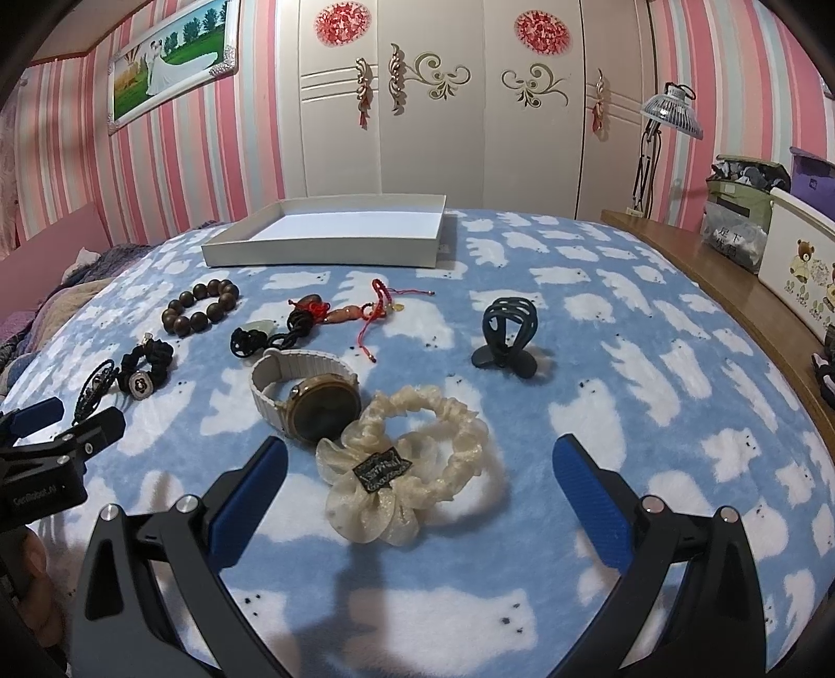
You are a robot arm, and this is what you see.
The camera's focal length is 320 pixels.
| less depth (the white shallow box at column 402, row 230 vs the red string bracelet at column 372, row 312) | the red string bracelet |
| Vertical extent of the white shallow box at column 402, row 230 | 3.5 centimeters |
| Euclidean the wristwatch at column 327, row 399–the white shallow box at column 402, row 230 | 35.9 centimeters |
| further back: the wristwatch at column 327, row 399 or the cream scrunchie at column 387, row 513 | the wristwatch |
